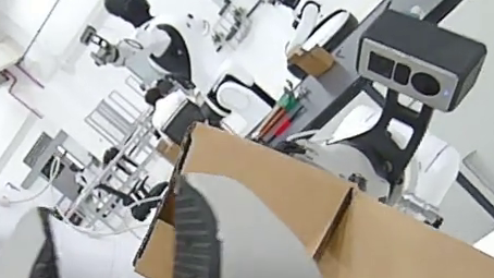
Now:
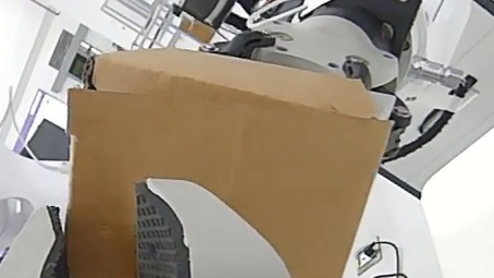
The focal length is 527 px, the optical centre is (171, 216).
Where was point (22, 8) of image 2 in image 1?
[8, 105]
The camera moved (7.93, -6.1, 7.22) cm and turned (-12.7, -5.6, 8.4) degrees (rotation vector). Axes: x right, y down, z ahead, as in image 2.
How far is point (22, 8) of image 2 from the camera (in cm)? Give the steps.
Same point in image 1: (8, 105)
Lens distortion: small
Without the rotation = (8, 105) rotated by (12.7, 5.6, -8.4) degrees = (30, 3)
Parallax in x = 30 - 22 = 8 px, too small to triangulate
Depth: about 685.9 cm
